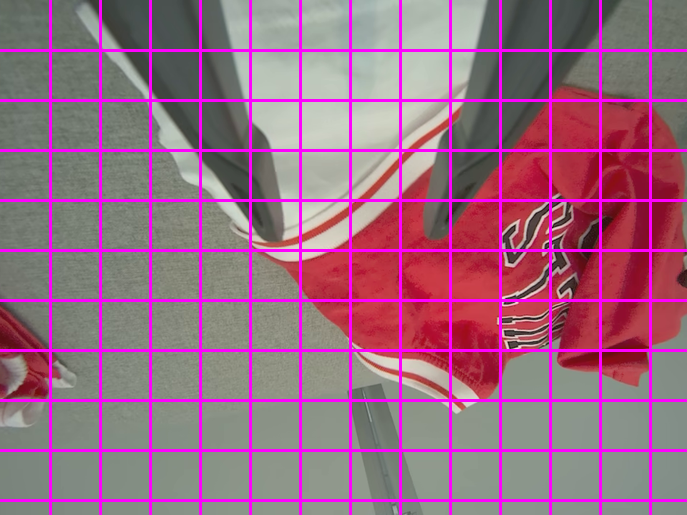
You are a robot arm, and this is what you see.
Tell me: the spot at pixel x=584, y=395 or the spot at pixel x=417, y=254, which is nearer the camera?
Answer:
I'd say the spot at pixel x=417, y=254.
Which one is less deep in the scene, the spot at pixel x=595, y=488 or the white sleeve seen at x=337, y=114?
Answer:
The white sleeve seen at x=337, y=114, it seems.
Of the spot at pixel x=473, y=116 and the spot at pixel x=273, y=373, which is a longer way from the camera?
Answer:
The spot at pixel x=273, y=373, by depth.
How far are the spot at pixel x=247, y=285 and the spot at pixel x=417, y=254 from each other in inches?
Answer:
Best guess: 4.1 in.
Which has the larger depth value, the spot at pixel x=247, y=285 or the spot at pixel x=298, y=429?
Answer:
The spot at pixel x=298, y=429 is further away.
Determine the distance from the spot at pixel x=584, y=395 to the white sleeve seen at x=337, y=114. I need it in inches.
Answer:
Somewhere around 33.8 in.
